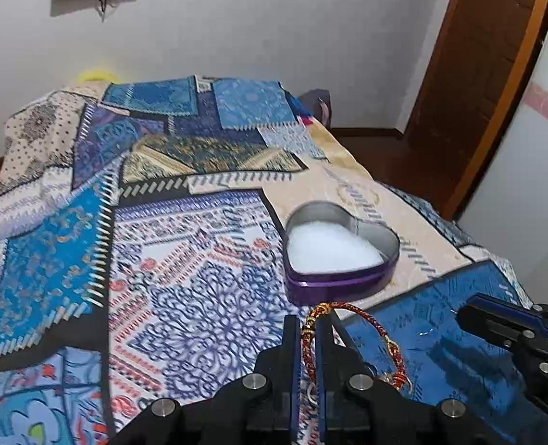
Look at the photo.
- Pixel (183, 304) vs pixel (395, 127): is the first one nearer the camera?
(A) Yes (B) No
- (A)
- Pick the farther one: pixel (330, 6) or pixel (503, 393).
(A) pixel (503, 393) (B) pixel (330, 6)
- (B)
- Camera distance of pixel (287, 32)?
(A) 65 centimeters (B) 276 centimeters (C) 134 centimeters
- (C)
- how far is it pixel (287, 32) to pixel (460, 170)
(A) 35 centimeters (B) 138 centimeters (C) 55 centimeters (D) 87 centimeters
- (B)
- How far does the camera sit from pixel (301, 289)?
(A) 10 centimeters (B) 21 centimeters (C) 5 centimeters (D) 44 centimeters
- (B)
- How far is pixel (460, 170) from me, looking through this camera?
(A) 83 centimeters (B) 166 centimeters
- (B)
